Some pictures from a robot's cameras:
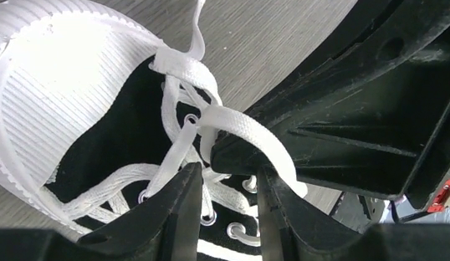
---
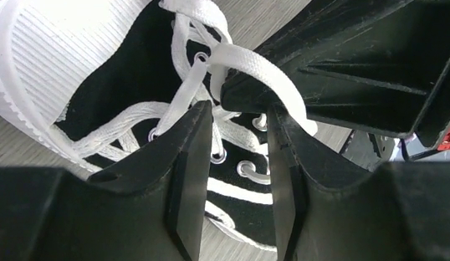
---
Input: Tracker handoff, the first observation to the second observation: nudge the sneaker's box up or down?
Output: up
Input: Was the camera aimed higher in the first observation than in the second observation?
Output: yes
